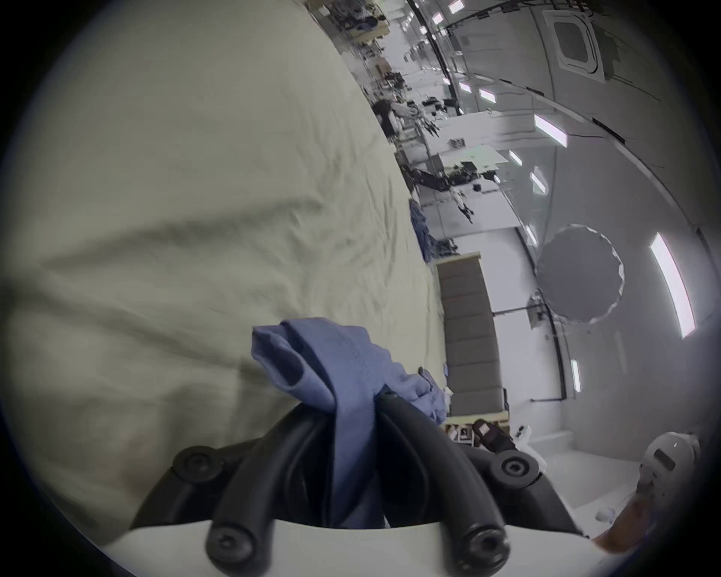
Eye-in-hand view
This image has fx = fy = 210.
- the spot at pixel (x=490, y=161) distance from viewpoint: 302.9 cm
- the spot at pixel (x=329, y=316)–the spot at pixel (x=490, y=161) distance: 444.6 cm
- deeper object, the spot at pixel (x=547, y=250) vs the spot at pixel (x=365, y=207): The spot at pixel (x=547, y=250)
- closer to camera (the spot at pixel (x=329, y=316) vs the spot at pixel (x=255, y=216)): The spot at pixel (x=255, y=216)
